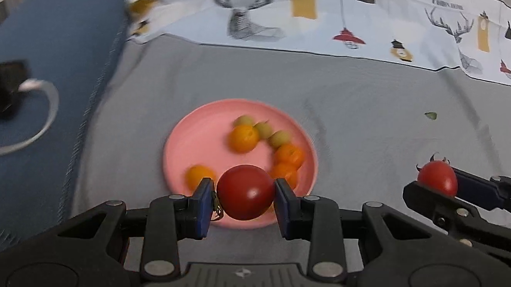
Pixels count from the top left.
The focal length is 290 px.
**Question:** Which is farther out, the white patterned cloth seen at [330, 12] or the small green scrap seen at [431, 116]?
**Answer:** white patterned cloth

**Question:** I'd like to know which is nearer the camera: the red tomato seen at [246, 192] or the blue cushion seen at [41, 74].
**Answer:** red tomato

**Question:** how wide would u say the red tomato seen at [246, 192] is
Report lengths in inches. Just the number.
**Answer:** 1.1

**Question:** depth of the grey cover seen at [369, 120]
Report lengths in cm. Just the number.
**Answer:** 46.3

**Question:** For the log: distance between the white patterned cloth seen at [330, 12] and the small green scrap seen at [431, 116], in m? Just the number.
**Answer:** 0.347

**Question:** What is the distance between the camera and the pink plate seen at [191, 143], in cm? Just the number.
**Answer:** 39.2

